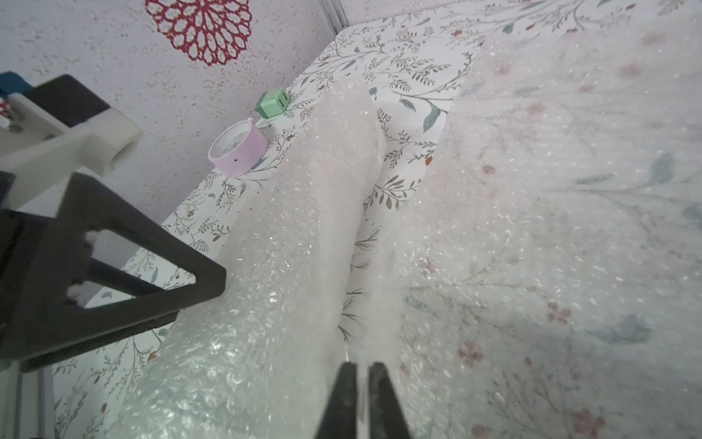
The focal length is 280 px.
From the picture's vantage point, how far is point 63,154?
6.02 inches

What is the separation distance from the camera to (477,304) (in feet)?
0.59

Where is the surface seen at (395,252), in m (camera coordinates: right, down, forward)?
(0.038, 0.025, 0.231)

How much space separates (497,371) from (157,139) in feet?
1.85

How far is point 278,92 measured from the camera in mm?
486

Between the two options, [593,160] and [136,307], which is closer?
[136,307]

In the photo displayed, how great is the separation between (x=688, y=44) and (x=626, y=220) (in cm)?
17.4

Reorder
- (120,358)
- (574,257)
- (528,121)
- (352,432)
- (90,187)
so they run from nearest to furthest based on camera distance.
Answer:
(352,432) → (90,187) → (574,257) → (528,121) → (120,358)

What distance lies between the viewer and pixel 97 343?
0.584 feet

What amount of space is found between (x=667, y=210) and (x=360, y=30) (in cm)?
55.1

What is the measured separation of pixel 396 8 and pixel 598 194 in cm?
53.3

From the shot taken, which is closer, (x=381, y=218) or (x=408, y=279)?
(x=408, y=279)

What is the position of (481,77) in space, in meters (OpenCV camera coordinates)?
(0.147, -0.148, 0.308)

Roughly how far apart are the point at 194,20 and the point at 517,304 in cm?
59.7

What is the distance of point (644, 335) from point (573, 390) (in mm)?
45

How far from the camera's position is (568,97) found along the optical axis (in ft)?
0.79

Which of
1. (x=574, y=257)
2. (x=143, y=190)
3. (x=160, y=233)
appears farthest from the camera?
(x=143, y=190)

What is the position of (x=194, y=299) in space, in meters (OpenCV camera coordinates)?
(-0.080, 0.038, 0.147)

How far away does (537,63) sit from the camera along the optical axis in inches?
11.08

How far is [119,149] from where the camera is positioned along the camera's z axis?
0.18 meters

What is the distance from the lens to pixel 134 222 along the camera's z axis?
135 millimetres

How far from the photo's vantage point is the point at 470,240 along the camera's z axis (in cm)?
20.8

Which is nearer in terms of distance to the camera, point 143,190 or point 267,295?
point 267,295
